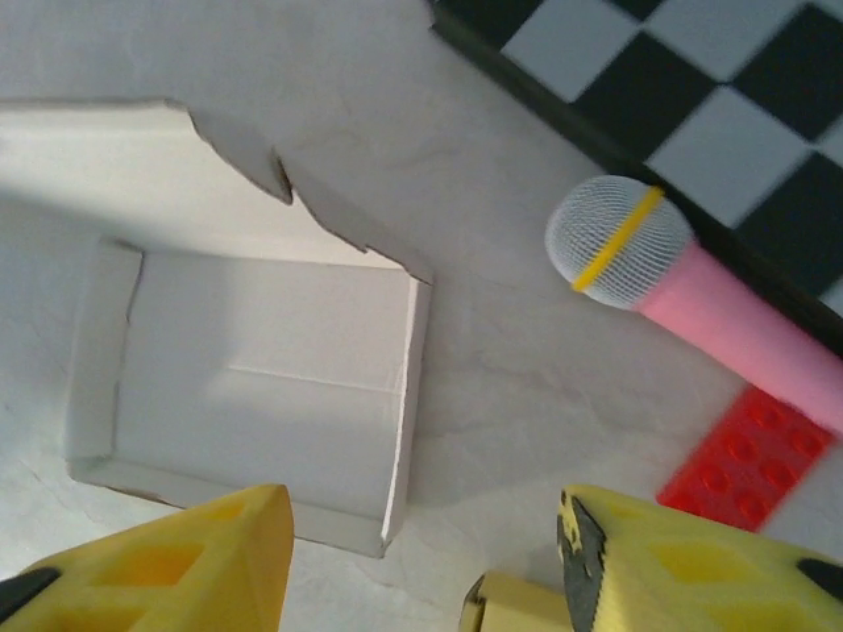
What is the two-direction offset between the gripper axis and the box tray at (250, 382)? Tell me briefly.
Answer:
It's 96 mm left and 90 mm down.
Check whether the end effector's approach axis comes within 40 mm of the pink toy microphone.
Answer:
No
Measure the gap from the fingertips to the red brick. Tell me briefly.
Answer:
approx 171 mm
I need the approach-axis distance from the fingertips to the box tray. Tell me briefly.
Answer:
Looks like 179 mm.
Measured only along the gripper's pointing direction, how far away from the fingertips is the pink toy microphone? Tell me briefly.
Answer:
The pink toy microphone is 115 mm ahead.
